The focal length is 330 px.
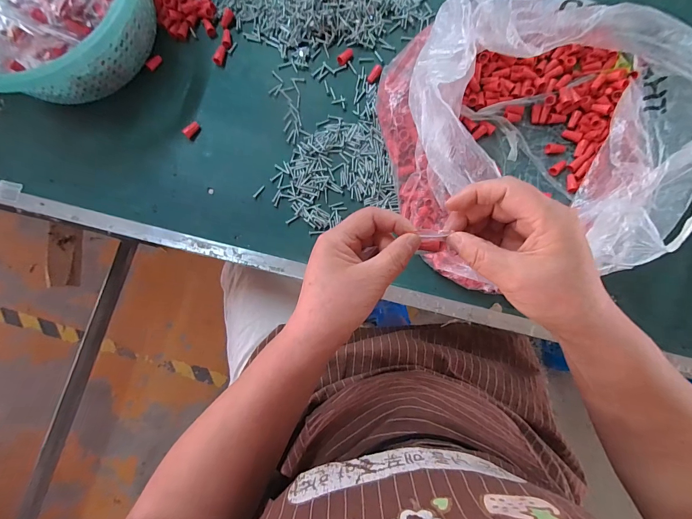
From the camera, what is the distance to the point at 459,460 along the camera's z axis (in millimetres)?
241

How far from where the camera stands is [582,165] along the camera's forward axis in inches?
16.74

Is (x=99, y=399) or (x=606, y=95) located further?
(x=99, y=399)

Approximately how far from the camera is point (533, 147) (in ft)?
1.435

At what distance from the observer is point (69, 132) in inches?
17.14

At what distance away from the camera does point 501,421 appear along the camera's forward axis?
1.131 feet

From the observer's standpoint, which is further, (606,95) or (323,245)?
(606,95)

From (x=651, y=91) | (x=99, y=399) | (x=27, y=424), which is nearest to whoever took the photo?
(x=651, y=91)

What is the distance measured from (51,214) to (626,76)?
0.769 metres

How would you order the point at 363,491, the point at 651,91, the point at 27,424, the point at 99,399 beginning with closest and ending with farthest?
the point at 363,491, the point at 651,91, the point at 99,399, the point at 27,424

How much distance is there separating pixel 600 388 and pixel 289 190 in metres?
0.373

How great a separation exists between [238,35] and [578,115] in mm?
466

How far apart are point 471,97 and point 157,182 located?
0.425m

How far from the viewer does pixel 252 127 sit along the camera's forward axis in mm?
442

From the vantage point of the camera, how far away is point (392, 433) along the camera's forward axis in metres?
0.288

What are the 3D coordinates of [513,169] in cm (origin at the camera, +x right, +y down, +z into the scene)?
(21.9, -11.8, 43.4)

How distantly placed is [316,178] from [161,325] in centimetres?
96.8

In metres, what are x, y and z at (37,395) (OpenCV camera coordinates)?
(-1.122, 0.495, 1.207)

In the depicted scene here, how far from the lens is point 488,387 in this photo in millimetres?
429

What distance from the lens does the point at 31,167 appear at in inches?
17.42

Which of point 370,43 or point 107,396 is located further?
point 107,396

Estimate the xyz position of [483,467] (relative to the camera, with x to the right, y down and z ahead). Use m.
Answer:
(0.098, 0.149, 0.237)

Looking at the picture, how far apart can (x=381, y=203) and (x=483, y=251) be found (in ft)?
0.692
